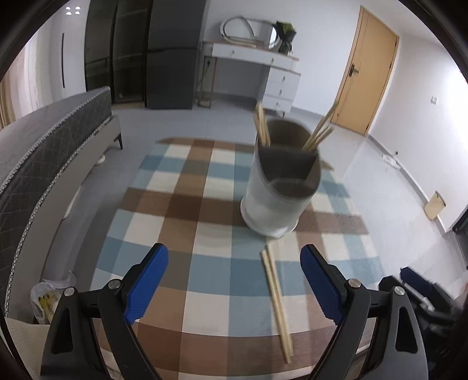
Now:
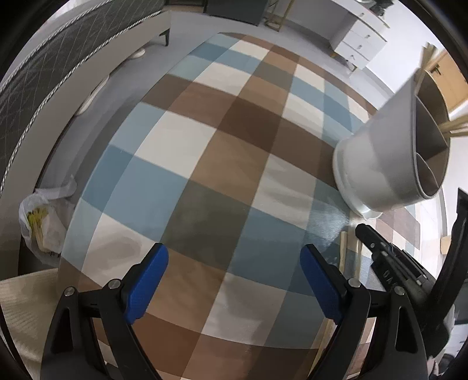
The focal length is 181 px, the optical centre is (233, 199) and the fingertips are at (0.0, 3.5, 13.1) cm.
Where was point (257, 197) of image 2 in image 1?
[195, 247]
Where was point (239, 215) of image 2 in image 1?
[186, 259]
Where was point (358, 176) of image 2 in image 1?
[253, 213]
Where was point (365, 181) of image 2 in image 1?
[257, 214]
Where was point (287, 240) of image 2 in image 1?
[220, 266]
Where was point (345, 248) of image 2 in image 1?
[269, 260]
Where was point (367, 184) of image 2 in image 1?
[259, 215]
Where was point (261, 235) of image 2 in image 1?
[202, 267]
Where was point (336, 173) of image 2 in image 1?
[244, 217]
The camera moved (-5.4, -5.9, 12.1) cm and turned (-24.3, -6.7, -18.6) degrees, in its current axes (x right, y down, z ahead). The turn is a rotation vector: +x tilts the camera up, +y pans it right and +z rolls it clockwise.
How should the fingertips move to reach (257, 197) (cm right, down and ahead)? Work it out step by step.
In image 1: (195, 247)
Lens distortion: too large to triangulate
Estimated depth: about 17.0 cm
Right of the camera = (x - centre x) * depth / focal length = (257 - 233) * 17.0 / 181 = 2.3 cm
Down from the camera = (y - centre y) * depth / focal length = (197 - 199) * 17.0 / 181 = -0.2 cm
Offset = (right, down, depth) - fingertips = (2.3, -0.2, 17.0) - (0.0, 3.5, 13.1) = (2.3, -3.7, 3.9) cm
If I closed now, would that point be between the fingertips? no
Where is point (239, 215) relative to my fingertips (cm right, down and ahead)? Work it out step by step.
In image 1: (186, 259)
Lens distortion: too large to triangulate
Estimated depth: about 16.2 cm
Right of the camera = (x - centre x) * depth / focal length = (239 - 233) * 16.2 / 181 = 0.5 cm
Down from the camera = (y - centre y) * depth / focal length = (215 - 199) * 16.2 / 181 = 1.4 cm
Offset = (right, down, depth) - fingertips = (0.5, 1.4, 16.2) - (0.0, 3.5, 13.1) = (0.5, -2.1, 3.1) cm
If I closed now, would that point be between the fingertips? no
